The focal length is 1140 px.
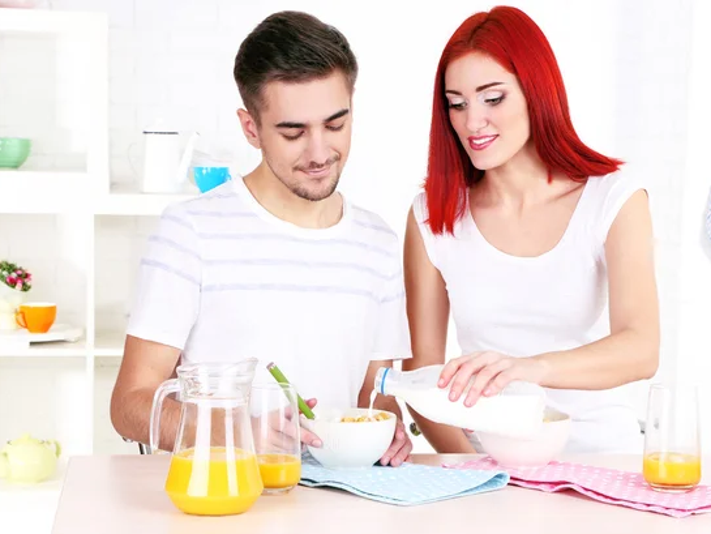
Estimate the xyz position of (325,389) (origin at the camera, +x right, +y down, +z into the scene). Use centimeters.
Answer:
(-6, 23, 213)

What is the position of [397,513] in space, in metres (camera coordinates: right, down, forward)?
(0.06, 0.33, 1.53)

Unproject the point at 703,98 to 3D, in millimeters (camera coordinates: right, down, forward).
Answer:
(1116, -539, 3652)

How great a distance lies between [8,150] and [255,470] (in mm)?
2500

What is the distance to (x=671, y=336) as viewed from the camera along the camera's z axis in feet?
12.4

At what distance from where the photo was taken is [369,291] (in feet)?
7.14

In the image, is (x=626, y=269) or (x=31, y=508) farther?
(x=31, y=508)

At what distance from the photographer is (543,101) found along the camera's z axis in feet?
7.37

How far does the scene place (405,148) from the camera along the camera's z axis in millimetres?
4074

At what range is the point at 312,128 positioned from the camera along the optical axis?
6.67 feet

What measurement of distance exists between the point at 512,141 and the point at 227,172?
155cm

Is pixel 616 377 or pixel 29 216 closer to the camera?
pixel 616 377

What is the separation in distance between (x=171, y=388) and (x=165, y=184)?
2276 millimetres

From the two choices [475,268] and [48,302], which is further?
[48,302]

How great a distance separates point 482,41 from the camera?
2.23m

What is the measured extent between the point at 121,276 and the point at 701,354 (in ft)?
6.45

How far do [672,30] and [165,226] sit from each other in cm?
232

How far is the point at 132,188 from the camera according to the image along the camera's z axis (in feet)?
12.8

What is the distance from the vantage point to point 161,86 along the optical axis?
3903 millimetres

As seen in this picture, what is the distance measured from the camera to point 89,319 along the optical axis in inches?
144

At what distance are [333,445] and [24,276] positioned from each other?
2.27 m
